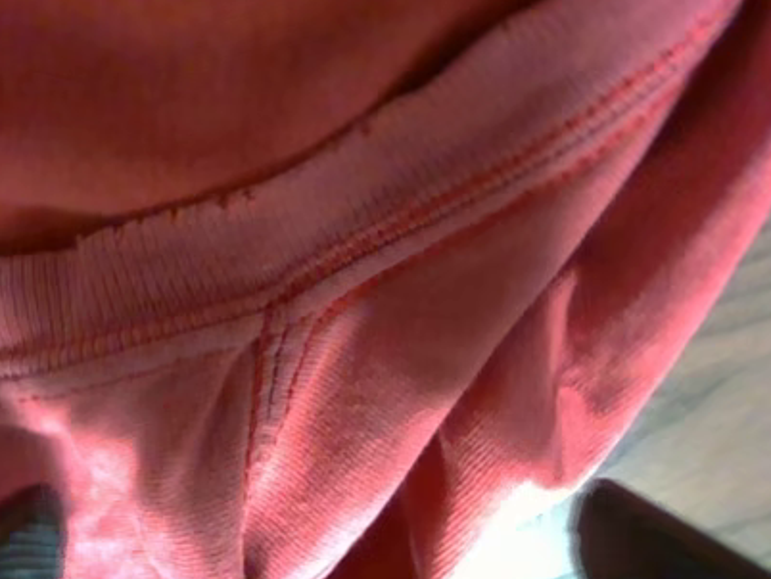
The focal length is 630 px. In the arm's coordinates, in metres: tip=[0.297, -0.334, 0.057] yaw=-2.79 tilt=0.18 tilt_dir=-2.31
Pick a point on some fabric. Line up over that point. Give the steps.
Fabric: pixel (327, 367)
Where the gripper would land: (314, 514)
Gap right in the picture: about 0.002 m
Gap up in the picture: about 0.024 m
Picture right, in the arm's axes = (cos(yaw), sin(yaw)) = (cos(-2.79), sin(-2.79)) = (-0.939, -0.344)
Picture up, in the arm's axes = (-sin(yaw), cos(yaw)) = (0.344, -0.939)
Move = gap right * picture right + gap up * picture up = 0.002 * (-0.939, -0.344) + 0.024 * (0.344, -0.939) = (0.006, -0.023) m
Goal = tip + move = (0.297, -0.334) + (0.006, -0.023) = (0.303, -0.357) m
Distance to move = sqrt(0.006^2 + (-0.023)^2) = 0.024 m
Lined up to begin with (within 0.02 m)? 0.024 >= 0.02, so no
